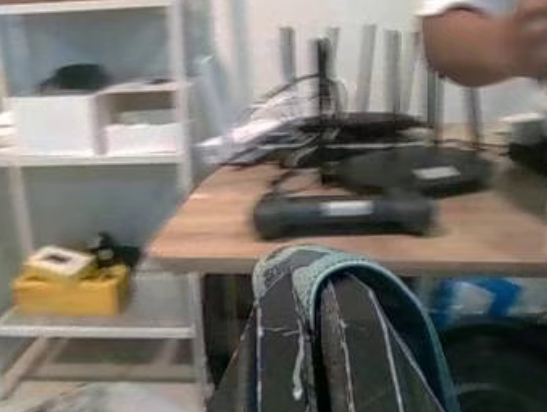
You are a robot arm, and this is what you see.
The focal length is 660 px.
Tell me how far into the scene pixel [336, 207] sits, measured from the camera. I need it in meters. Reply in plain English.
Looking through the camera, pixel [336, 207] is about 0.779 m away.
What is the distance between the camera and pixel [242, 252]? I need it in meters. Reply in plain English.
The estimated depth of pixel [242, 252] from the camera is 0.776 m.
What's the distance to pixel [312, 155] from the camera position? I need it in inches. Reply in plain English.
The distance from the camera to pixel [312, 155] is 40.2 in.
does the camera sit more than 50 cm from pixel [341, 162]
yes
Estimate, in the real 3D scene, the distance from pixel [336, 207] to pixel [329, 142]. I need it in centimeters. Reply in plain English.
The real-world distance between pixel [336, 207] and pixel [329, 142] is approximately 28.2 cm.
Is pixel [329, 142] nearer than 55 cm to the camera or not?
no
